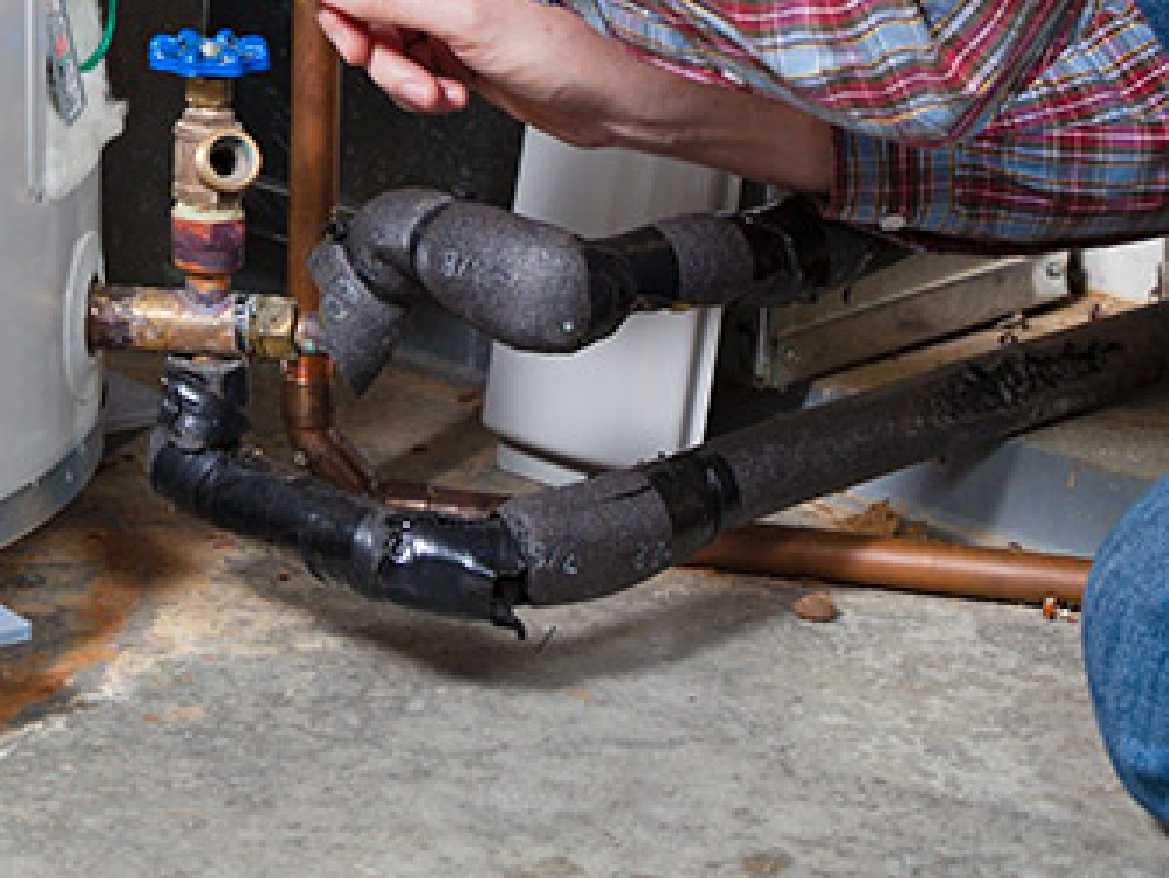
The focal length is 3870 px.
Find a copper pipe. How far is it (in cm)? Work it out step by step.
Location: (897, 564)
Edges: (691, 557), (1086, 582)
Span in pixels = sqrt((1086 - 691)^2 + (582 - 557)^2) = 396 px
Physical span: about 21.2 cm
Depth = focal length * physical span / span in pixels = 3870 * 21.2 / 396 = 207.2 cm
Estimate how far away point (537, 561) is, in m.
1.884
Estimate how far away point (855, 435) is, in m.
2.040
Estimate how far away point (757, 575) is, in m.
2.097
